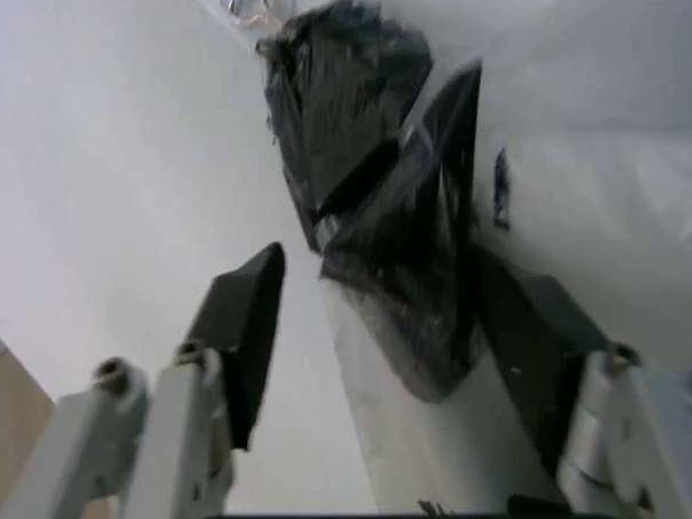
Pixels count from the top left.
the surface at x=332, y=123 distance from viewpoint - 11 centimetres
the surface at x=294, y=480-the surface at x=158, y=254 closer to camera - the surface at x=158, y=254
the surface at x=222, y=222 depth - 21 centimetres
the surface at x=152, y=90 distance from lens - 20 centimetres
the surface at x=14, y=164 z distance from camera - 32 centimetres
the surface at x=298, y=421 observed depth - 26 centimetres
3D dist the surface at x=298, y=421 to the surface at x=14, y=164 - 30 centimetres
